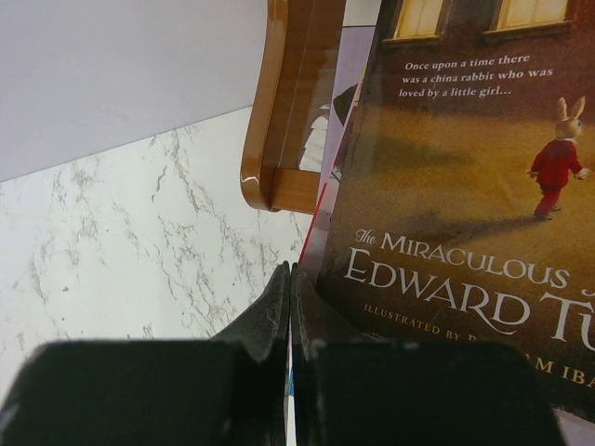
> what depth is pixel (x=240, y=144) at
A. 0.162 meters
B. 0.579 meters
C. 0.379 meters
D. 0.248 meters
C.
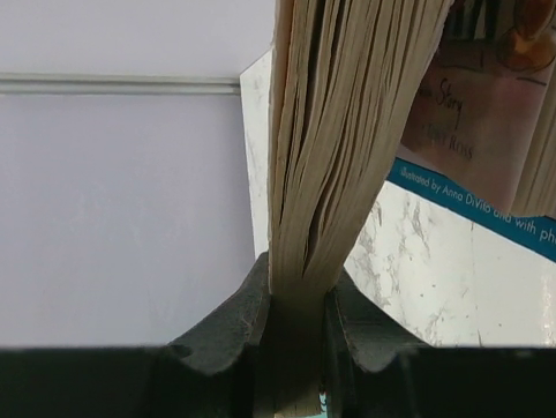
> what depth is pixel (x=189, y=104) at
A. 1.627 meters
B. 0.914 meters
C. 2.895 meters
B.
